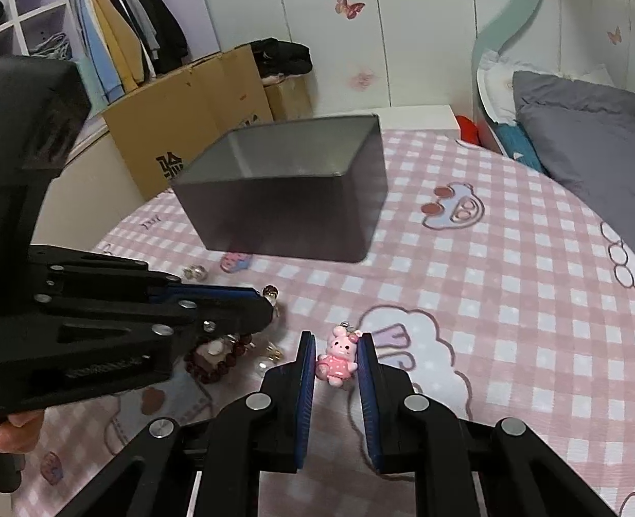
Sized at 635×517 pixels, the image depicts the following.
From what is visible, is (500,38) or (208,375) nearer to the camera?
(208,375)

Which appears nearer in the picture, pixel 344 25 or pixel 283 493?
pixel 283 493

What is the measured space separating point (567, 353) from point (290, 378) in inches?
5.69

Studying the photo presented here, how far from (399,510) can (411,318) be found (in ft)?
0.33

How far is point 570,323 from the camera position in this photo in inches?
5.31

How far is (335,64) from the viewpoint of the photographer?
1195 mm

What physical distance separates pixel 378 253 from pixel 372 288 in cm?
3.0

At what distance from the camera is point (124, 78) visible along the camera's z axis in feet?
2.85

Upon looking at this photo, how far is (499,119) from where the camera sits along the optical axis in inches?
35.67

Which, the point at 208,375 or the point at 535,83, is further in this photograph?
the point at 535,83

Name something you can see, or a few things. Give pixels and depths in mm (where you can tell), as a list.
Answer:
- grey bed (633, 154)
- small pink bunny charm (337, 357): 118 mm
- cardboard box (191, 117): 751 mm
- tin (294, 201): 188 mm
- bracelet (222, 362)

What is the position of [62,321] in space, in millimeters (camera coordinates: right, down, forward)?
(-78, 19, 72)

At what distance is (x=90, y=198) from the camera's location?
2.690ft

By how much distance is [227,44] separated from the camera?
118.7 cm

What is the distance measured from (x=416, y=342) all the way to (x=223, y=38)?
1543 millimetres

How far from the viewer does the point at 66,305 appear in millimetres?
84

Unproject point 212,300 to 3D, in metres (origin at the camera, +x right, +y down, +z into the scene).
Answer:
(-0.047, 0.019, 0.137)

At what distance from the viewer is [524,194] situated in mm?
220
